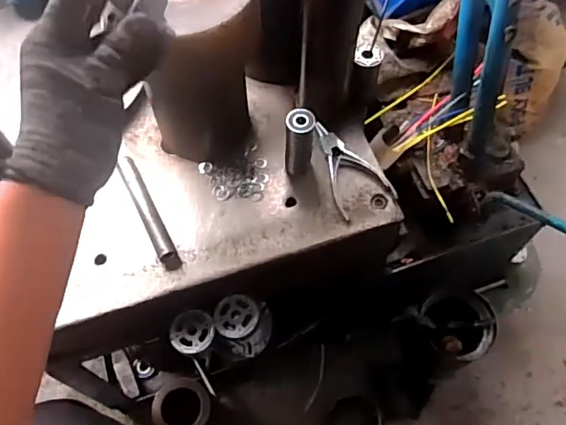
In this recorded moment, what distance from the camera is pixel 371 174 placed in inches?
25.07

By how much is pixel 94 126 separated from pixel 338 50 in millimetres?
314

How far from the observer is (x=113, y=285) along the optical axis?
1.923 feet

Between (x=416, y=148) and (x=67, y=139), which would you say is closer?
(x=67, y=139)

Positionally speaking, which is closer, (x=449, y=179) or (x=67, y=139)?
(x=67, y=139)

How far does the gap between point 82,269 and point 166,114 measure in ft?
0.641

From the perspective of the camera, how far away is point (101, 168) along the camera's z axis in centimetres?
38.5

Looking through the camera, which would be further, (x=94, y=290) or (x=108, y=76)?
(x=94, y=290)

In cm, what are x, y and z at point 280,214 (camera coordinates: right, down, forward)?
(-0.3, 0.3, 62.2)

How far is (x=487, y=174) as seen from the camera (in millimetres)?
750

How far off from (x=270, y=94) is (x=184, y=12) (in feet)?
0.787

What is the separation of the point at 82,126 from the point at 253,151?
1.071 feet

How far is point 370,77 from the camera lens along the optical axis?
661mm

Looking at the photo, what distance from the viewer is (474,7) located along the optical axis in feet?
2.008

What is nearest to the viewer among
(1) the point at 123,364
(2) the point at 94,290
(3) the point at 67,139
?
(3) the point at 67,139

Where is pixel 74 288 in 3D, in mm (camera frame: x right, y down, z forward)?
(-225, 82, 577)

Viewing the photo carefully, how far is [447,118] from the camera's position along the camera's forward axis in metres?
0.734

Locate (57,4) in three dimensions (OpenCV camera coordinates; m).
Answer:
(-0.154, -0.142, 0.366)

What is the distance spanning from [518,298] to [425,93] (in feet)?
1.564

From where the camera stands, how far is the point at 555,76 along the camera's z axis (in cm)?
111.7

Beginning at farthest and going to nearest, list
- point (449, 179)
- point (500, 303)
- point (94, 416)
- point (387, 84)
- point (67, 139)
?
point (500, 303), point (387, 84), point (449, 179), point (94, 416), point (67, 139)

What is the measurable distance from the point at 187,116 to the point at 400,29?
39.9cm

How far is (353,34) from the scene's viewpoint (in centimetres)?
57.3
